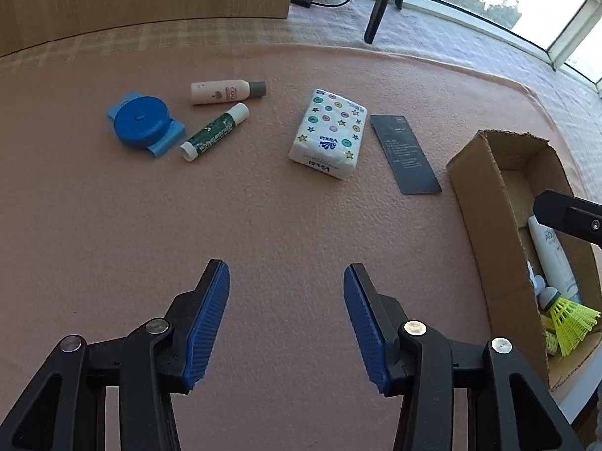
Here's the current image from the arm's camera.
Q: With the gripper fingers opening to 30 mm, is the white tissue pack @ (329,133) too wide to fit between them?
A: yes
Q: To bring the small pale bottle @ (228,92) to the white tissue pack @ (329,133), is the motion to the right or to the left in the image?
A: right
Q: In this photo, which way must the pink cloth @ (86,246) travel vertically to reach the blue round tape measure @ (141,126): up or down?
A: up
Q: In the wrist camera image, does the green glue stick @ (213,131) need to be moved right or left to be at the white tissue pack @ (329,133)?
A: right
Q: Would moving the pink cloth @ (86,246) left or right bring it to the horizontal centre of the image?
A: right
